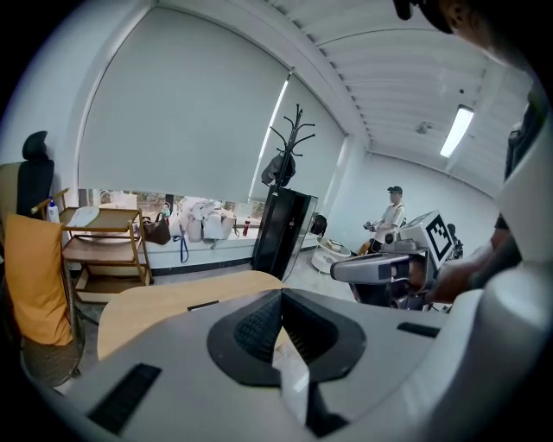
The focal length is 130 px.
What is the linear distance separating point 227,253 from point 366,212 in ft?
10.221

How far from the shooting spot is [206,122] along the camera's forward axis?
89.5 cm

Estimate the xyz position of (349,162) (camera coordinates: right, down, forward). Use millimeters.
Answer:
(1441, -1242, 2357)

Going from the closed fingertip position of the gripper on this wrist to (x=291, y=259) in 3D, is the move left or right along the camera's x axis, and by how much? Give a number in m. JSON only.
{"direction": "right", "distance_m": 0.118}

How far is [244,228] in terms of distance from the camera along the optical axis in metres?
1.472

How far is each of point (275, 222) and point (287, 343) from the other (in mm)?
919

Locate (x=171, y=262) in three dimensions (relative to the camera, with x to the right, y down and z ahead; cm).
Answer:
(-99.5, 37.0, 97.4)

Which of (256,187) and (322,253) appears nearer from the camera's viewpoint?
(256,187)

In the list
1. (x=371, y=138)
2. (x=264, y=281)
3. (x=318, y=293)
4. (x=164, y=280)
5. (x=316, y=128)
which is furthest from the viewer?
(x=371, y=138)

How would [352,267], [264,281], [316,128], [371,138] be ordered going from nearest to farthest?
[352,267], [264,281], [316,128], [371,138]

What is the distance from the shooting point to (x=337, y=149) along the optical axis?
2252 millimetres

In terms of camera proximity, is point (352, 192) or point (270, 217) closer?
point (270, 217)

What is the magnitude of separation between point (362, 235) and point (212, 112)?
3543 millimetres

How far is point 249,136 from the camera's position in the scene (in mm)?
1198

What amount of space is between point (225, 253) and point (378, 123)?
3.425 meters

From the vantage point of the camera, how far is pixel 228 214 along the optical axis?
50.09 inches

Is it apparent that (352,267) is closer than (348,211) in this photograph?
Yes

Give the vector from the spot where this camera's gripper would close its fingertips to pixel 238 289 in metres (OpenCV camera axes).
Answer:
(-0.237, 0.325, 0.564)

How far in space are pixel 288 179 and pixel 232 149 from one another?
0.656m

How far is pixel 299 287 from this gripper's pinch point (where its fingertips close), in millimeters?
1591

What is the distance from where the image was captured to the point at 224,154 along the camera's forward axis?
1129mm

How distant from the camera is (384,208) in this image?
2557 mm

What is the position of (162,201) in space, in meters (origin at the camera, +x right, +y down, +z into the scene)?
(-1.044, -0.192, 0.933)

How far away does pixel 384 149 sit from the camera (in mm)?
2422

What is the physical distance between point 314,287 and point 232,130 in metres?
2.006

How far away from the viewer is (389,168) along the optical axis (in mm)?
2444

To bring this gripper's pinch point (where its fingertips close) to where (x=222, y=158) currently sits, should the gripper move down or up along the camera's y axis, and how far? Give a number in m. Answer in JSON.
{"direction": "up", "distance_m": 0.682}
